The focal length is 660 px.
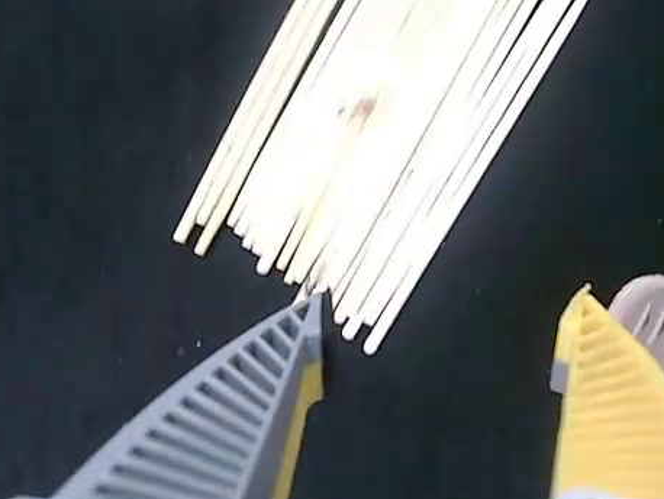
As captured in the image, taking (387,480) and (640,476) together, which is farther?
(387,480)

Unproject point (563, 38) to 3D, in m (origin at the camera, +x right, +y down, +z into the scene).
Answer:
(0.104, -0.095, 0.290)

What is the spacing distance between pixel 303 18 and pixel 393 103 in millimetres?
57

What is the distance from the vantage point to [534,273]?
282 mm

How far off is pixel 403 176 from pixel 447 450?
11.6 centimetres

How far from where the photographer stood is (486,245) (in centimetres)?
28.4

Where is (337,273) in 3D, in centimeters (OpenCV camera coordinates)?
(0.2, 1.0, 28.1)

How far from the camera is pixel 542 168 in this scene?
0.286 metres

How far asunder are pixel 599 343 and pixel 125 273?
0.723 ft

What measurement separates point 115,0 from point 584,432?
0.933 ft

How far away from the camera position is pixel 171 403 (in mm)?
101

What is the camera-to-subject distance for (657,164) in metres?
0.283

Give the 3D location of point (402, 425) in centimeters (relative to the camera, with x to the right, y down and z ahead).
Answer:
(2.9, 7.3, 27.9)

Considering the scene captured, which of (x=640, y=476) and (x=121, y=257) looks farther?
(x=121, y=257)

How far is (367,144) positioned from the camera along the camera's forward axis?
28.7 cm

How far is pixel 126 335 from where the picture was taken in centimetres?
28.8

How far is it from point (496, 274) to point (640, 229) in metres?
0.065

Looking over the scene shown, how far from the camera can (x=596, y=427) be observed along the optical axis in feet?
0.323

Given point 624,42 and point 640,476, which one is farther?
point 624,42

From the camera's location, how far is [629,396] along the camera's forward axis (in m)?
0.103

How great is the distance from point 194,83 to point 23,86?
0.077m
